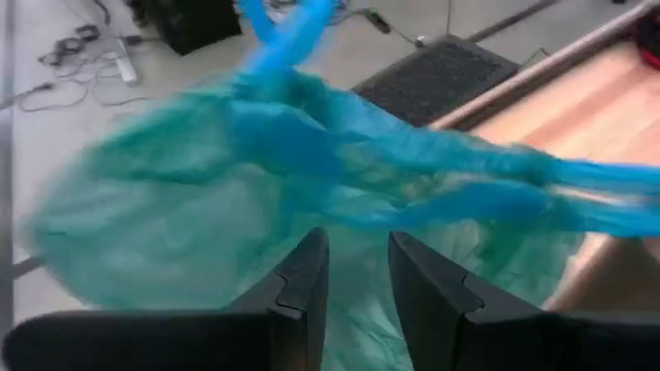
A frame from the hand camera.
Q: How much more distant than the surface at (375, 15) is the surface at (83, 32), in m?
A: 0.34
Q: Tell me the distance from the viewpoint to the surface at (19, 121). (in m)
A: 1.91
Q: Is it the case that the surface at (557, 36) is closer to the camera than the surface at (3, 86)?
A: yes
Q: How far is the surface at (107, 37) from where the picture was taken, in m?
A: 2.35
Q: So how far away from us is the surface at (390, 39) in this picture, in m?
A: 1.94
